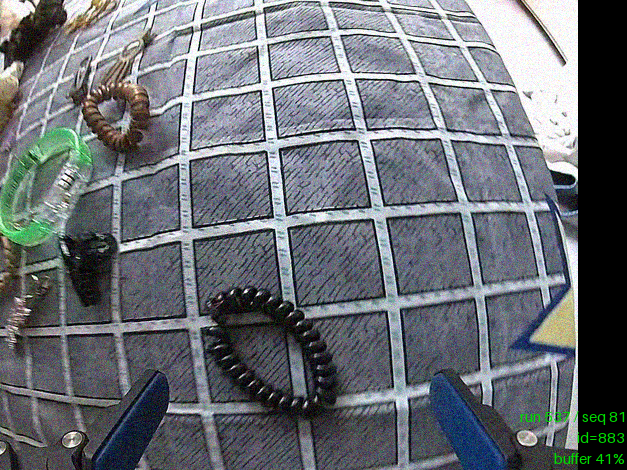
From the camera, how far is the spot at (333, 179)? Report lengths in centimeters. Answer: 13.7 cm.
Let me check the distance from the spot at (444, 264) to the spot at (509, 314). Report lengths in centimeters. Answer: 4.2 cm.
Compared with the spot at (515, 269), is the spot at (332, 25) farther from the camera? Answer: Yes.
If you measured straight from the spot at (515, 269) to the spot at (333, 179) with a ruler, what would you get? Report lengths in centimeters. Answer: 9.8 cm.
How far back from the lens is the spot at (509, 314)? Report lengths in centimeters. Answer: 11.6 cm.
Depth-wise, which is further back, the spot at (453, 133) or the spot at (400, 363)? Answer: The spot at (453, 133).
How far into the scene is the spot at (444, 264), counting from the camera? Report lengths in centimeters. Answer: 12.5 cm.
